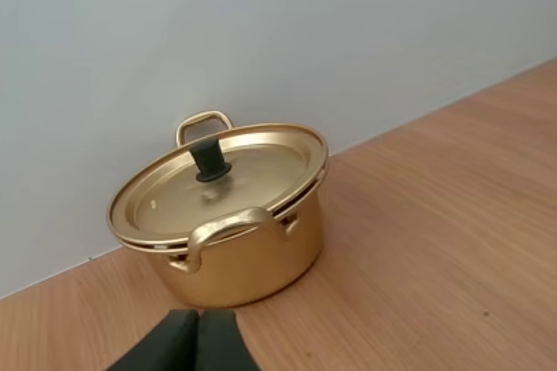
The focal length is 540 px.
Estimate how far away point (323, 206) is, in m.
0.467
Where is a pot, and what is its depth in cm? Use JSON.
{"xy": [229, 251], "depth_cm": 33.2}
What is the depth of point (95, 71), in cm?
44.2
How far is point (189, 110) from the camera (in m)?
0.483
